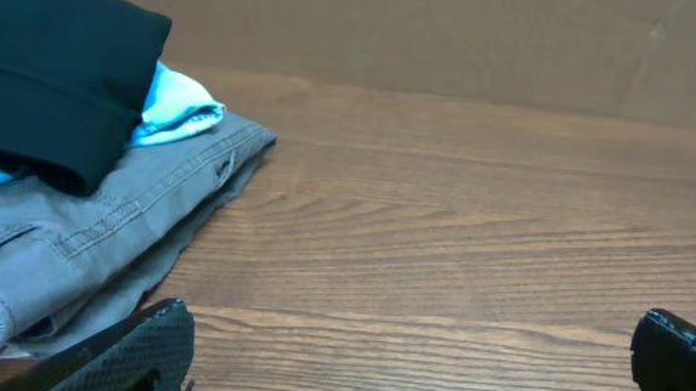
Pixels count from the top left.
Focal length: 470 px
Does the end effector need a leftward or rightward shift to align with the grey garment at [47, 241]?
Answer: left
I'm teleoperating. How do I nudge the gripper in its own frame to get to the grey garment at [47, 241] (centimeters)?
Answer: left 17.3, down 5.6 and forward 10.6
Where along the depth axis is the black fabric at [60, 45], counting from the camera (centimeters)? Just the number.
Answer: 28.3
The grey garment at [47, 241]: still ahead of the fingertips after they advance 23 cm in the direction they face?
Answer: No.
